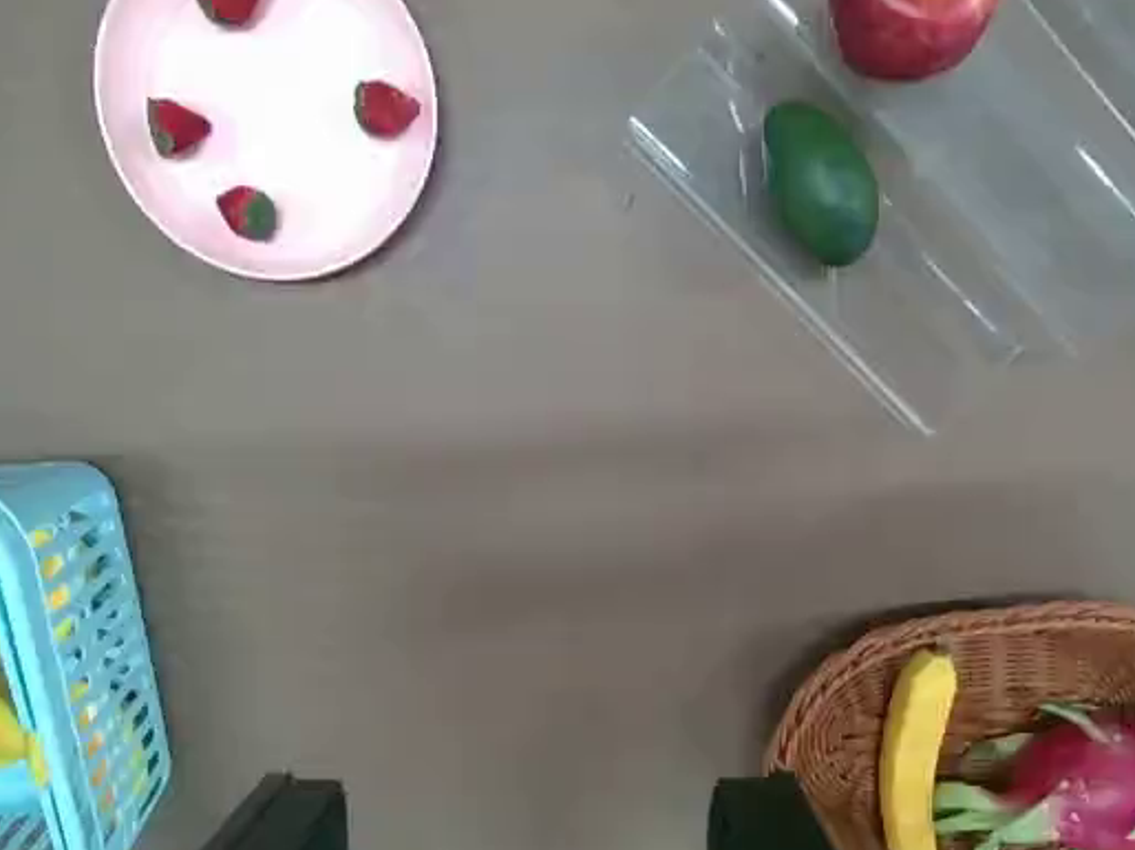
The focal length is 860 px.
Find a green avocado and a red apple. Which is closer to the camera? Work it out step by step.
Green avocado: pixel (820, 179), depth ≈ 47.1 cm
Red apple: pixel (904, 32), depth ≈ 38.7 cm
Compare the depths: 38.7 < 47.1
Answer: red apple
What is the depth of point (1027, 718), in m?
0.652
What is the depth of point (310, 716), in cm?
63.6
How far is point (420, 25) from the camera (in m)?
0.514
